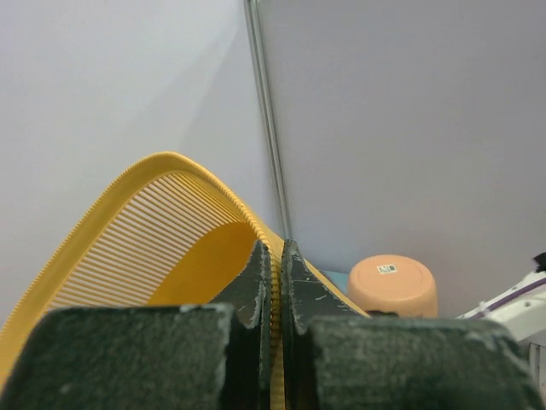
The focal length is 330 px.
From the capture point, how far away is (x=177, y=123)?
29.19 inches

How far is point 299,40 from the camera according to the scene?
0.88m

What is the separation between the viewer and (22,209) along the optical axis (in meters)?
0.52

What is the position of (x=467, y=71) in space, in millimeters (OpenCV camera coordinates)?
(400, -283, 695)

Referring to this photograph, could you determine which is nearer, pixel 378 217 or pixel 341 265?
pixel 378 217

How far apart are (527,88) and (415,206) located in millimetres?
349

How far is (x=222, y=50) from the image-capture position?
0.82 metres

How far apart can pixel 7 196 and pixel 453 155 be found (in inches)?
34.36

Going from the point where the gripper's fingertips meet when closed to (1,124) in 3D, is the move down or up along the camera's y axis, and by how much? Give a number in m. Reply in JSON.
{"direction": "up", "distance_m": 0.136}

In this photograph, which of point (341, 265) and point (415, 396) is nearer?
point (415, 396)

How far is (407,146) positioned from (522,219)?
0.30 m

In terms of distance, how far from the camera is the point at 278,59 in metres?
0.93

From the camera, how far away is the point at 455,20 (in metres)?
0.67

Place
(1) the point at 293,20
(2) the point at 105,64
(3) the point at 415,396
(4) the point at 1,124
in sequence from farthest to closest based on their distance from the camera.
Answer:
(1) the point at 293,20, (2) the point at 105,64, (4) the point at 1,124, (3) the point at 415,396

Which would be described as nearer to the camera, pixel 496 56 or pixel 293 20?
pixel 496 56

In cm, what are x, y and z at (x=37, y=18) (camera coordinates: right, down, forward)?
(-35.6, -27.7, 48.9)

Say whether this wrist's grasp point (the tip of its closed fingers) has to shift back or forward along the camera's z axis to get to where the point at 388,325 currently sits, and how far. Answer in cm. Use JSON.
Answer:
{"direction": "back", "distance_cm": 11.6}

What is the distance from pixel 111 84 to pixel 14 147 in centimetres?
19.4

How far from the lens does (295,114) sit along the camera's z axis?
3.188ft

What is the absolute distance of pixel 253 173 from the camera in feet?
3.29

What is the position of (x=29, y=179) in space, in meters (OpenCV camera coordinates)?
(-0.390, -0.040, 0.519)

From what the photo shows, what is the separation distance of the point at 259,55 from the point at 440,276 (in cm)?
79.3

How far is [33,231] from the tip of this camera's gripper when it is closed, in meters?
0.56

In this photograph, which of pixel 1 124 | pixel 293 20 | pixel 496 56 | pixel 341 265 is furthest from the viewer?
pixel 341 265

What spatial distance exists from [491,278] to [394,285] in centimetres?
28.2

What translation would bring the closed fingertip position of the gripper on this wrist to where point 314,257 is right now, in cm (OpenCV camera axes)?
(12.7, 16.0, 100.3)

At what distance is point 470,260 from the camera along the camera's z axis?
85.0 centimetres
